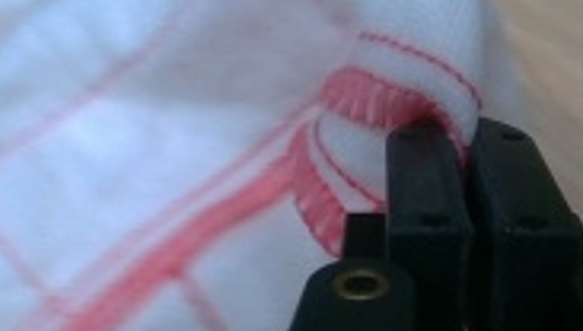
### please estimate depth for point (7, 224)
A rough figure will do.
17 centimeters.

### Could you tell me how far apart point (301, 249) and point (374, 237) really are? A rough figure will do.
7 centimeters.

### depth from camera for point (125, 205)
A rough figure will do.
17 centimeters.

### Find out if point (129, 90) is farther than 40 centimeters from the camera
No.

